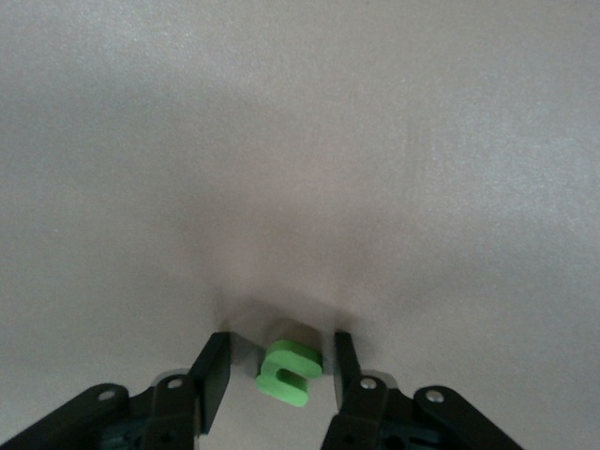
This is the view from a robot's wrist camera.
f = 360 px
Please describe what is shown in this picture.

A small green curved object rests on a plain greyish surface between the two black jaws of a gripper.

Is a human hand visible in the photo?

No, it is not.

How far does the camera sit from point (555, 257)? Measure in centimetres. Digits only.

14

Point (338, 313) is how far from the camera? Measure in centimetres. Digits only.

15

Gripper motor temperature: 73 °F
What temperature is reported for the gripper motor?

The reported gripper motor temperature is 73 °F.

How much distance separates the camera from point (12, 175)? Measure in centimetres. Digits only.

14

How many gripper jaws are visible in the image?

There are two gripper jaws visible.

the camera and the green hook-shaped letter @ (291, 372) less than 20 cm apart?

yes

